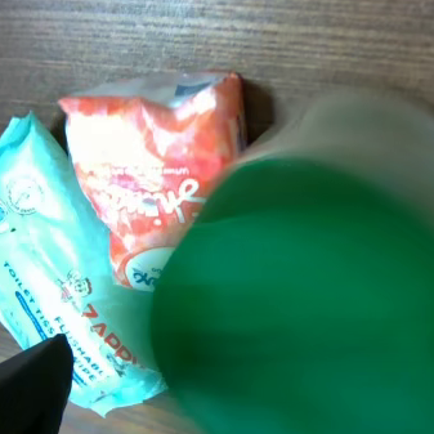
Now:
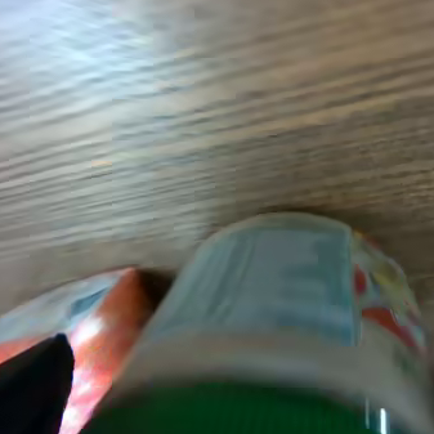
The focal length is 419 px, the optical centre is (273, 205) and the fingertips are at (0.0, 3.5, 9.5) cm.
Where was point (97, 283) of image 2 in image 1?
[198, 78]
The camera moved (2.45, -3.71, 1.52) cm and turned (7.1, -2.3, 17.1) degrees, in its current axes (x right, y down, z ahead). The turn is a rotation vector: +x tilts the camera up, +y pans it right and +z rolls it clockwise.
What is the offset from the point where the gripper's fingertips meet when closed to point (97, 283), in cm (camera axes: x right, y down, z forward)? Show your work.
Match in image 1: (198, 78)
Lens distortion: small
Corrected for the turn = (198, 78) rotated by (-7.1, 2.3, -17.1) degrees = (191, 157)
Parallax in y = 157 - 283 = -126 px
Pixels from centre = 157 - 205 = -48 px
Depth = (focal length × move down - pixels from centre × move ahead) / parallax = (419 × (-3.71) - (-48) × 1.52) / (-126) = (-1554.49 - (-72.96)) / (-126) = -1481.53 / (-126) = 11.8 cm
Right of the camera = (x - centre x) × depth / focal length = (97 - 273) × 11.8 / 419 = -5.0 cm
Down from the camera = (y - centre y) × depth / focal length = (283 - 205) × 11.8 / 419 = 2.2 cm
Offset = (right, down, depth) - fingertips = (-5.0, 2.2, 11.8) - (0.0, 3.5, 9.5) = (-5.0, -1.3, 2.3) cm
If I closed now, would that point be between the fingertips? no
